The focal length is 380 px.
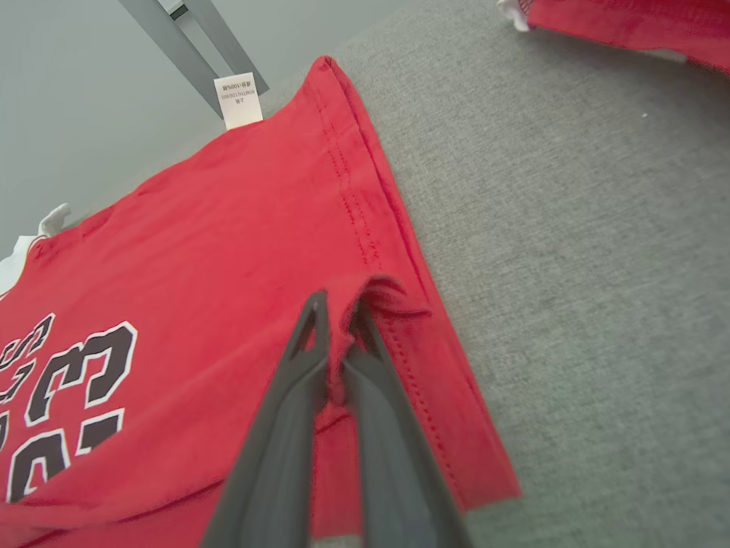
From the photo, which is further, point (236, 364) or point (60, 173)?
point (60, 173)

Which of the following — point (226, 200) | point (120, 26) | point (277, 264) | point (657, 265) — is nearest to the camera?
point (657, 265)

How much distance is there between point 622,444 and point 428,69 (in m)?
0.19

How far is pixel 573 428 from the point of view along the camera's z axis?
0.10 metres

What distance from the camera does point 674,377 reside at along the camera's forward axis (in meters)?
0.10

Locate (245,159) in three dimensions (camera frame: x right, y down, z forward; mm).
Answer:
(-72, -69, 220)

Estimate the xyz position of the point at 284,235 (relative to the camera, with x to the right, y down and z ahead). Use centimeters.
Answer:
(-3.7, -1.8, 17.0)

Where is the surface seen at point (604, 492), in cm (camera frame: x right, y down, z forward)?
(5.7, 5.2, 9.4)

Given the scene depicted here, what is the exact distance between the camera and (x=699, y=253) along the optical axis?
11.1 cm

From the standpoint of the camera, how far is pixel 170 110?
0.56m

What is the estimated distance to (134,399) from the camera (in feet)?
0.51

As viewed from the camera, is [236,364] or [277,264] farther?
[277,264]

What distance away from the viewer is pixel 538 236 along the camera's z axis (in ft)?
0.43

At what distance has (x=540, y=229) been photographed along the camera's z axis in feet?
0.43

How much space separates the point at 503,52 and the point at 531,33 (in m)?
0.01

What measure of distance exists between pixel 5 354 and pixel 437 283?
28.7 centimetres

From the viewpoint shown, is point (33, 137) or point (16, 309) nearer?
point (16, 309)

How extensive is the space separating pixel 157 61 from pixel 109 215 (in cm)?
37.5

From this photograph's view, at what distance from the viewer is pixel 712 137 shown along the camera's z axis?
12.5cm

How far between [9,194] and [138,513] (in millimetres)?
756

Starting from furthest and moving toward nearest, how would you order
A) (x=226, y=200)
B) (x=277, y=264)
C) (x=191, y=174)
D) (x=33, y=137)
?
(x=33, y=137) → (x=191, y=174) → (x=226, y=200) → (x=277, y=264)

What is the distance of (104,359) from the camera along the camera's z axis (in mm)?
177

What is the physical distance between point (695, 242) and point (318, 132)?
0.532ft
